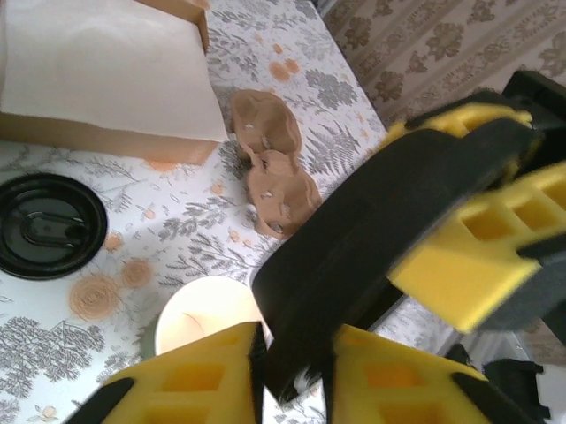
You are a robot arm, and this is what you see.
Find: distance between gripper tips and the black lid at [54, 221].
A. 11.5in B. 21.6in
A.
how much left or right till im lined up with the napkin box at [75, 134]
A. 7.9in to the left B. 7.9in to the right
A.
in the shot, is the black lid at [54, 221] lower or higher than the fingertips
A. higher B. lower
A.
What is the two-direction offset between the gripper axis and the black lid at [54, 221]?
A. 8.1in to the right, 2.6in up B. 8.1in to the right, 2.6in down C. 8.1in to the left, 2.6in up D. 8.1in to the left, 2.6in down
D.
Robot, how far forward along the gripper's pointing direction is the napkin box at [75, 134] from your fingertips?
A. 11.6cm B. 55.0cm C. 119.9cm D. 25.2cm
D.
